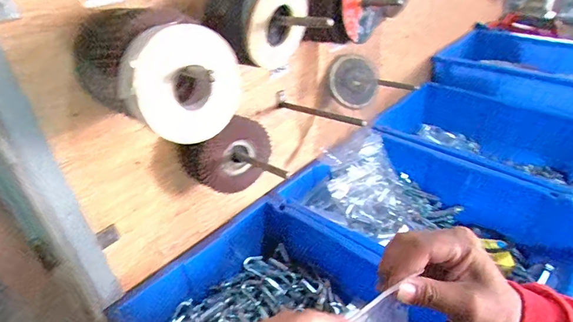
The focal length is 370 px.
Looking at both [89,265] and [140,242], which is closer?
[89,265]

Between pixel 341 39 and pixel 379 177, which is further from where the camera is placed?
pixel 379 177

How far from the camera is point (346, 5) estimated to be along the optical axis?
478 mm

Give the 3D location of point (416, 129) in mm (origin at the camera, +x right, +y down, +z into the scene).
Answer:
(329, -80, 939)

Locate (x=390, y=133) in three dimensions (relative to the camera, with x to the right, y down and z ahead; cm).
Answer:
(21.2, -5.7, 75.5)

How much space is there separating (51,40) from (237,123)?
0.666 ft

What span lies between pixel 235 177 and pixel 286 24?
7.68 inches

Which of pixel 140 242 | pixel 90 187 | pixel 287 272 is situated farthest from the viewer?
pixel 287 272

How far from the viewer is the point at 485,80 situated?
0.870 meters

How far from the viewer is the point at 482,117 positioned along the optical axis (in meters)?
0.873

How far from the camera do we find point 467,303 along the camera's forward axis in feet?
0.921

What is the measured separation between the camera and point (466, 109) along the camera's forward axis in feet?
2.911

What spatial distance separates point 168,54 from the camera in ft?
0.984

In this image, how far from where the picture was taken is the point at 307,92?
0.630 metres

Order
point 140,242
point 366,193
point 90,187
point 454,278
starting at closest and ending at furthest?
point 454,278 < point 90,187 < point 140,242 < point 366,193

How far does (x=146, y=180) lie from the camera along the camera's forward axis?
0.455 metres

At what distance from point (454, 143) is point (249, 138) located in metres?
0.652

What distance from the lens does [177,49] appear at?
303 millimetres

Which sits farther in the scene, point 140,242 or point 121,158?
point 140,242

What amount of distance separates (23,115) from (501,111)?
89.8 cm

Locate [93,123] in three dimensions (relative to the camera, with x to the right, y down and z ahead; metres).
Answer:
(-0.201, -0.039, 0.387)

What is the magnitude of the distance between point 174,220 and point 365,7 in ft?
1.283

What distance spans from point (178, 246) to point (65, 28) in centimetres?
31.3
